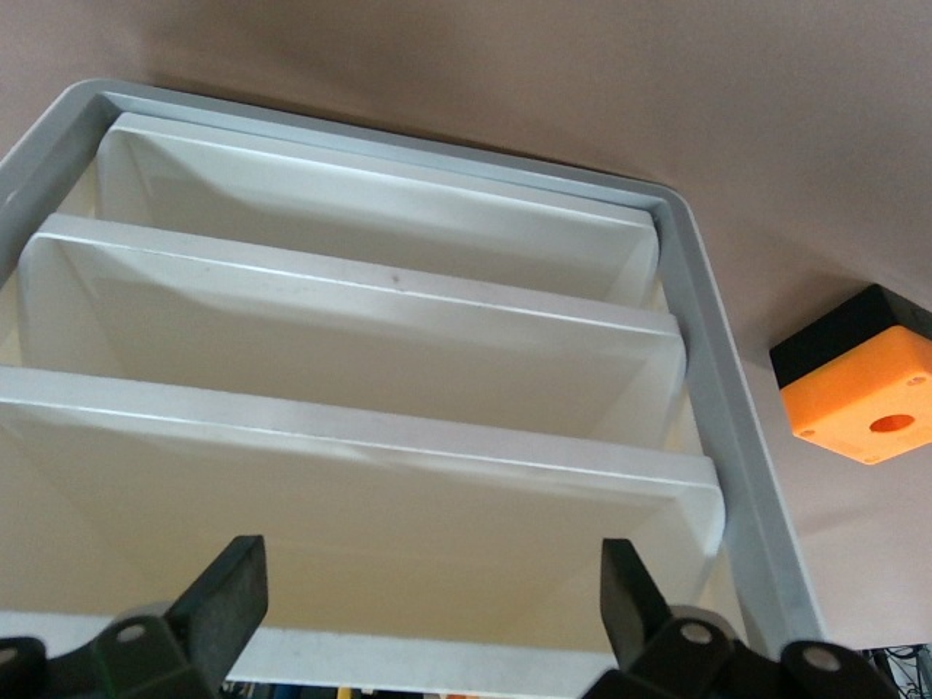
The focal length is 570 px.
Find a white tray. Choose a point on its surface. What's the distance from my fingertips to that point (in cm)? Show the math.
Where the fingertips would meet: at (435, 569), depth ≈ 16.4 cm
White tray: at (127, 302), depth ≈ 23.3 cm
Forward = object depth − fingertip depth = 23.3 − 16.4 = 6.9 cm
Right of the fingertips ≈ -13.2 cm
Down from the fingertips ≈ -8.4 cm
Total distance = √(forward² + right² + down²) = √(6.9² + (-13.2)² + (-8.4)²) = 17.1 cm
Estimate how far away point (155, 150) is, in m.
0.25
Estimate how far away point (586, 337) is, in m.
0.24
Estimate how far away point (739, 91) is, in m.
0.24
